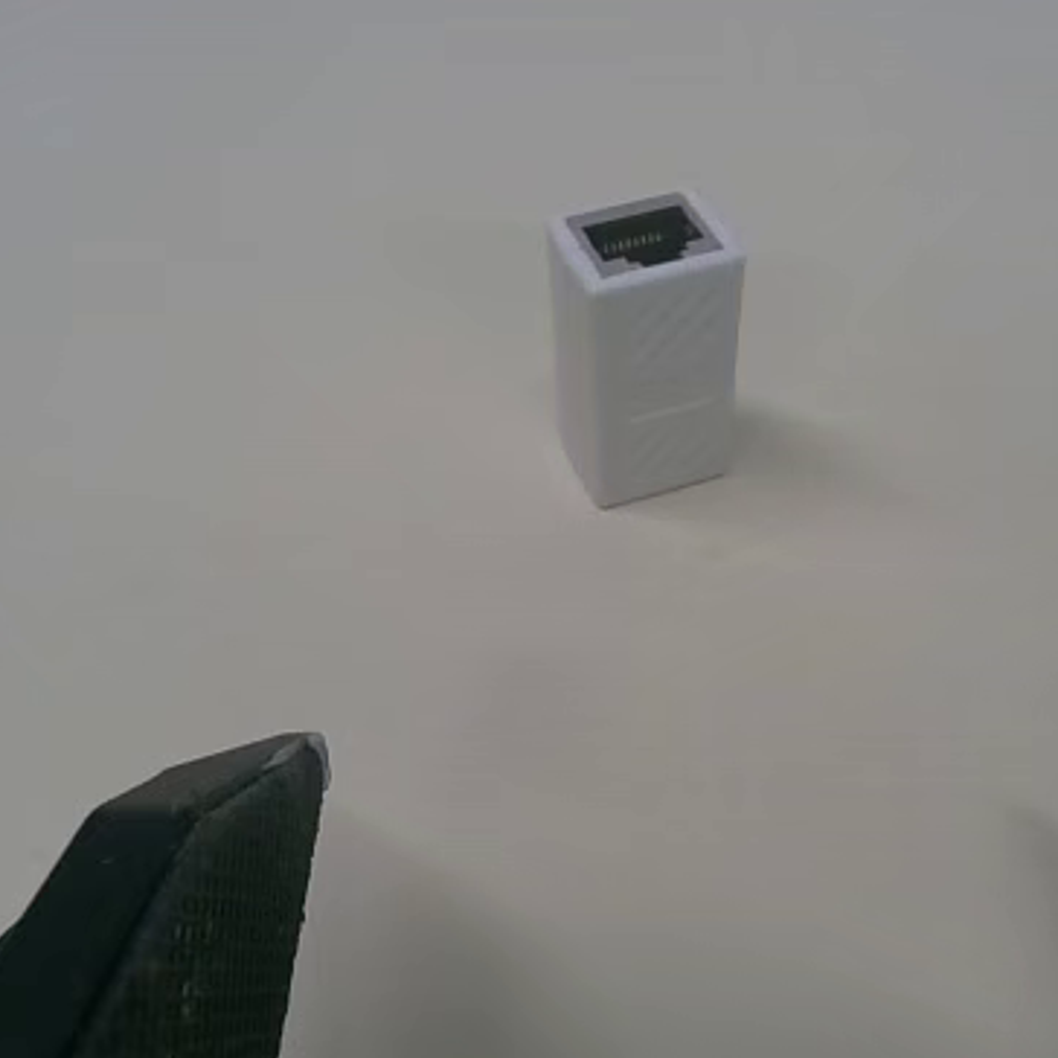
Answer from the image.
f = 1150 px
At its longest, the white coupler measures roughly 3.9cm.
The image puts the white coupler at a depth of 13.8cm.
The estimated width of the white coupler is 2.3cm.
